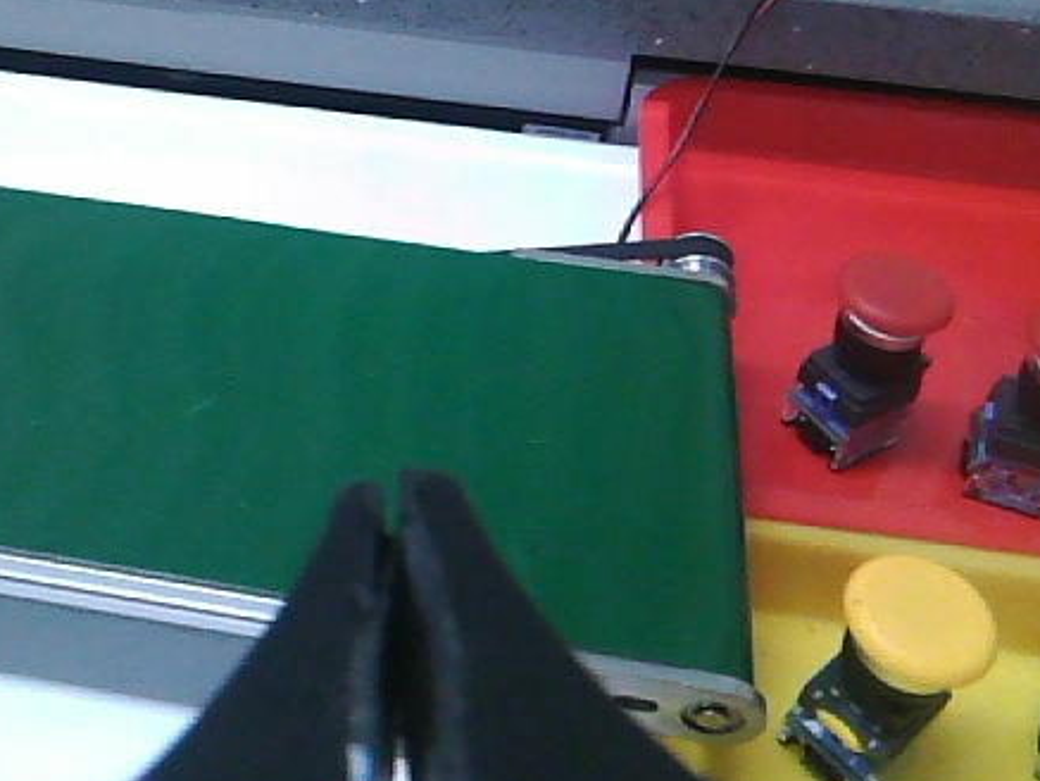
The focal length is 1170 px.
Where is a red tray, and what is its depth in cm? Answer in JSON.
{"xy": [1024, 201], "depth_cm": 56.3}
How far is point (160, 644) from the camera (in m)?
0.376
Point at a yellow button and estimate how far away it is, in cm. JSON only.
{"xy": [919, 622], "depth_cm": 30.9}
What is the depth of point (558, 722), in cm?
7.2
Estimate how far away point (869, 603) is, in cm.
31.3
